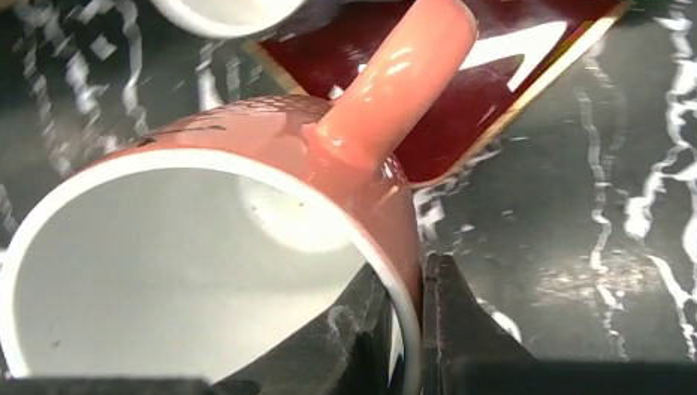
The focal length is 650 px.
(1) Depth of the spot at pixel (71,24) from the viewer (cm)? Reply in plain English.
Solution: Its depth is about 36.2 cm.
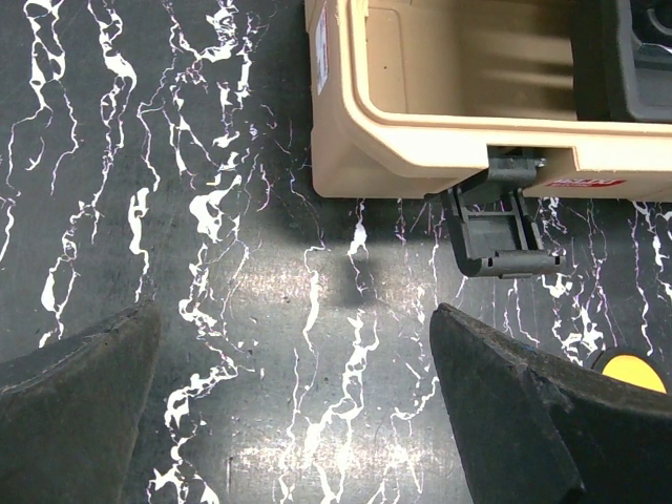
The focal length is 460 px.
(2) Depth of the spot at pixel (287,118) from the viewer (cm)? Reply in plain English.
Solution: Its depth is about 38.5 cm.
